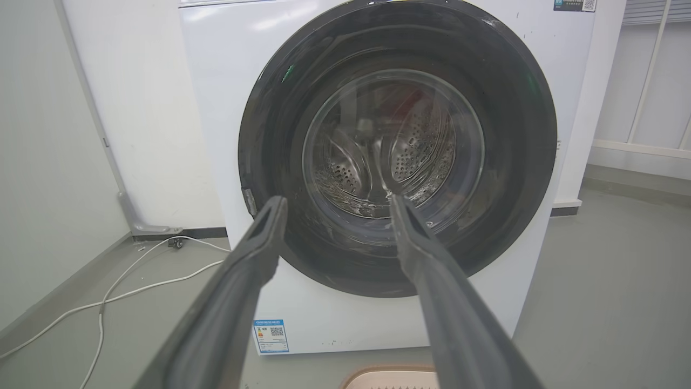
[request] How much further away from here is the point at column 560, row 337 than the point at column 232, row 89 (m)?
[reply] 0.245 metres
[request] Depth of the point at column 61, row 193 from the viewer (m)?
[reply] 0.826 metres
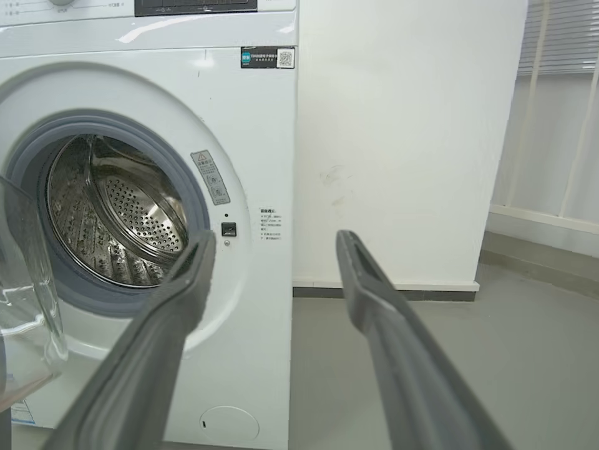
[request] Depth of the point at column 455, row 345 from the viewer (m)?
[reply] 0.944 metres
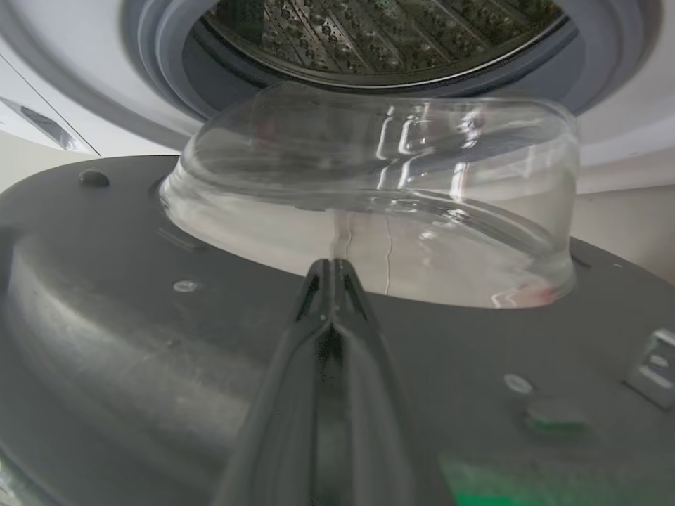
[request] Depth of the point at column 121, row 60 from the viewer (m)?
[reply] 0.236 metres
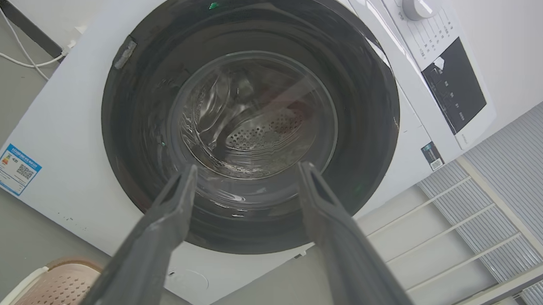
[request] Depth of the point at column 146, row 174 from the viewer (m)?
[reply] 0.449 metres
